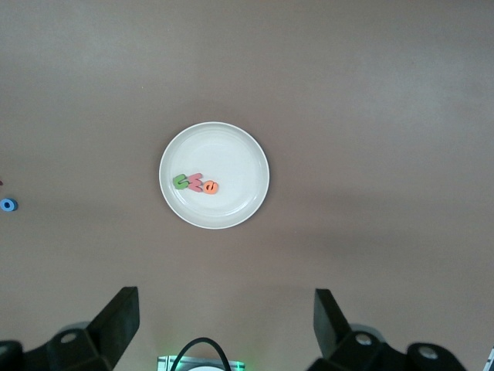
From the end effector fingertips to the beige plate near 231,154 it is 16.0 inches.
